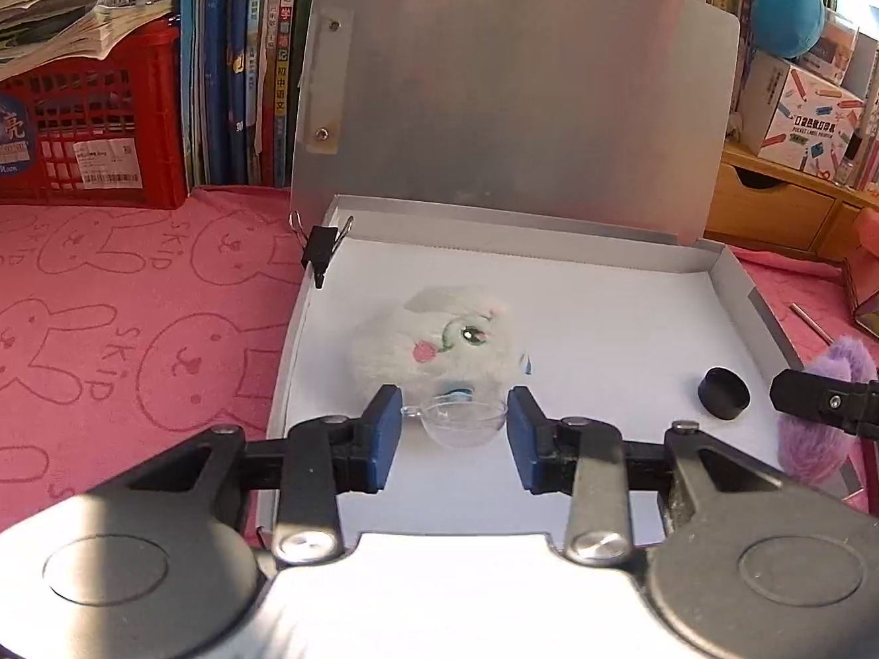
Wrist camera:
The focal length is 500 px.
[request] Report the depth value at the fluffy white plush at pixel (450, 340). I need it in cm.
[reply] 22.2 cm
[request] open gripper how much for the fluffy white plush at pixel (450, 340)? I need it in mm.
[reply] 77 mm
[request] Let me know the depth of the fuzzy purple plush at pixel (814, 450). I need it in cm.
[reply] 16.0 cm
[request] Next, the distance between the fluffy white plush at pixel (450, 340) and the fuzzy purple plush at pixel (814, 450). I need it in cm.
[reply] 17.3 cm
